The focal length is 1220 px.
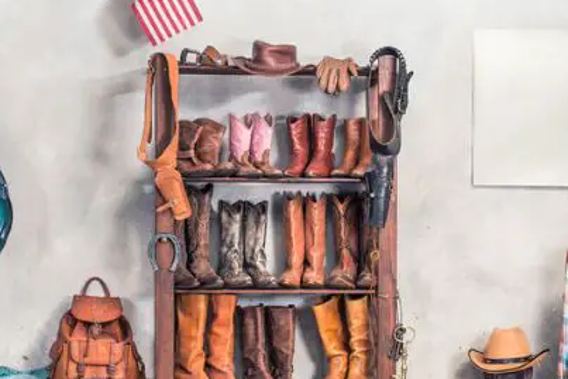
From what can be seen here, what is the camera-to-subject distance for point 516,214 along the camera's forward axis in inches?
220

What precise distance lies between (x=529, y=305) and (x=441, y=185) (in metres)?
0.68

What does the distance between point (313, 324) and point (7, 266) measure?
1.40 metres

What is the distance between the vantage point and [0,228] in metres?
5.11

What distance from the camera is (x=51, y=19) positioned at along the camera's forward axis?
18.0ft

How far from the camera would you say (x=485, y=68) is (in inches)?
220

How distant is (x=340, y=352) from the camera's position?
5286 millimetres

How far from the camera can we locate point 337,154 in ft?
18.1

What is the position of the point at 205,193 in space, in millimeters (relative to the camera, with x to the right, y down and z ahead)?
(-340, 18, 5246)

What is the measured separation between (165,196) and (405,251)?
1.20m

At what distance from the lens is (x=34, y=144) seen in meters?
5.46

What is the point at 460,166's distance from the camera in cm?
558

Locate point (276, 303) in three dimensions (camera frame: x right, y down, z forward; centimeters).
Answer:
(-3, 51, 548)

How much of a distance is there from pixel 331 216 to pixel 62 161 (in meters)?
1.23

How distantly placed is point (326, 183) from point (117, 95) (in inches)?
40.2

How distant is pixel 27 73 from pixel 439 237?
6.57ft

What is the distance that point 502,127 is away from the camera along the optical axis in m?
5.57

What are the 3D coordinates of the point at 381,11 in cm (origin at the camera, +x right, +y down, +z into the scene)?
(44, -80, 556)
